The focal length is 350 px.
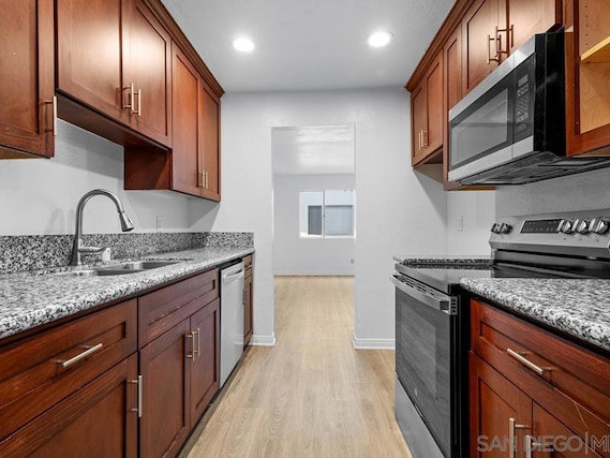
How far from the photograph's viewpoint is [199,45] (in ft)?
7.98

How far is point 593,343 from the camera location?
26.3 inches

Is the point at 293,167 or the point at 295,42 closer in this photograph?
the point at 295,42

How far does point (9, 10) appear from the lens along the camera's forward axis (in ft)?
3.28

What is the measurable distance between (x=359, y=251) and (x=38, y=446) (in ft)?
8.80

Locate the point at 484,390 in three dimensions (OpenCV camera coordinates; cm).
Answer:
(57, 52, 113)

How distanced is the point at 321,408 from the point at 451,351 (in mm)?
1122

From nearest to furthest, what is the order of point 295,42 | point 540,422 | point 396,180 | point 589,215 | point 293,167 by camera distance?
point 540,422, point 589,215, point 295,42, point 396,180, point 293,167

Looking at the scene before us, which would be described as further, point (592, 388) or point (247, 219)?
point (247, 219)

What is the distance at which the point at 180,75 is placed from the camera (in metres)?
2.35

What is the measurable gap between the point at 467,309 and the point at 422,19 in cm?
184

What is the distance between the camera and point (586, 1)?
115cm

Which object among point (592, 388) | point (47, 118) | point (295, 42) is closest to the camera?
point (592, 388)

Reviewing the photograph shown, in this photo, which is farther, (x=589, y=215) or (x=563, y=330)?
(x=589, y=215)

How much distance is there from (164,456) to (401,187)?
2.63 m

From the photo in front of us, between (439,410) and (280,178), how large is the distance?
6861mm

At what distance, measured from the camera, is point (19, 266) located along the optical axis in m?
1.40

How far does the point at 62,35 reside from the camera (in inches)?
48.0

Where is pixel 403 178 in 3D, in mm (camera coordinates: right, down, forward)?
(884, -454, 3165)

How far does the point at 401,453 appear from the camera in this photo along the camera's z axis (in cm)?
168

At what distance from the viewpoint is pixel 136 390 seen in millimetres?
1161

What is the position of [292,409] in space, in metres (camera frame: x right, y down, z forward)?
(-0.08, 1.07, 2.07)

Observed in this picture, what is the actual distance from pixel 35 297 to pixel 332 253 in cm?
710
